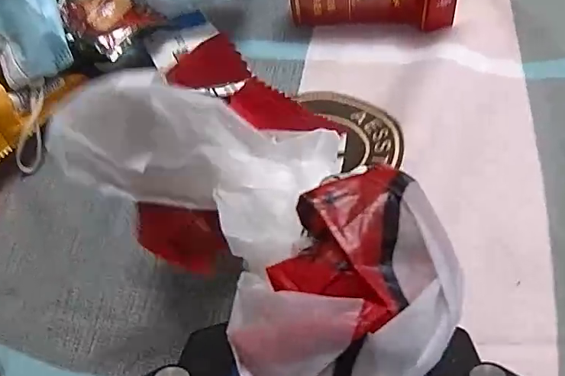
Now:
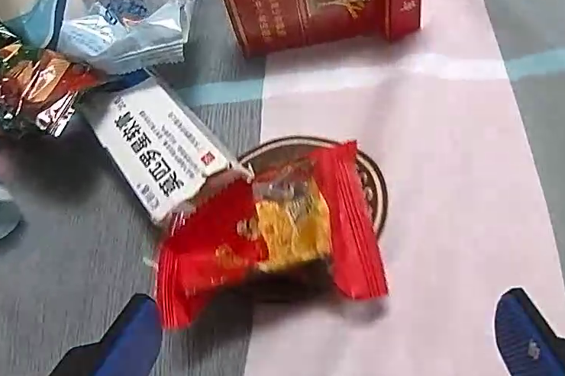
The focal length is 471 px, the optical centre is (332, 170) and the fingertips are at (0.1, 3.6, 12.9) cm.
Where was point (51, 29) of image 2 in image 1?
out of view
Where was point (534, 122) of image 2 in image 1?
[541, 116]
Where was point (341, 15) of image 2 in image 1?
[385, 1]
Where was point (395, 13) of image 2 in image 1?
[433, 6]
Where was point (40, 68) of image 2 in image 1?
[104, 1]
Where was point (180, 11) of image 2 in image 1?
out of view
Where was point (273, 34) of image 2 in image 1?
[323, 8]
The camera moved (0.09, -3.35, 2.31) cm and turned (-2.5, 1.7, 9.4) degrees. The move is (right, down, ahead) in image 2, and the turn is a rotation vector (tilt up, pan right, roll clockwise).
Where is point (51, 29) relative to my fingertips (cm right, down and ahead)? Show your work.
Match in image 1: out of view, so can't triangulate
Depth by eye ≈ 22.2 cm
Right of the camera ≈ -15.8 cm
Down from the camera ≈ -8.0 cm
From the fingertips = (right, down, depth) − fingertips = (-15.8, -8.0, 22.2) − (0.1, 3.6, 12.9) = (-15.9, -11.6, 9.3) cm
If I closed now, would that point be between the fingertips? no
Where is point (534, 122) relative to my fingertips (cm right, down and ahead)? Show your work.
Match in image 1: (541, 116)
Lens distortion: too large to triangulate
Depth by eye ≈ 21.3 cm
Right of the camera ≈ 9.8 cm
Down from the camera ≈ -2.4 cm
From the fingertips = (right, down, depth) − fingertips = (9.8, -2.4, 21.3) − (0.1, 3.6, 12.9) = (9.7, -6.0, 8.4) cm
If I closed now, would that point be between the fingertips? no
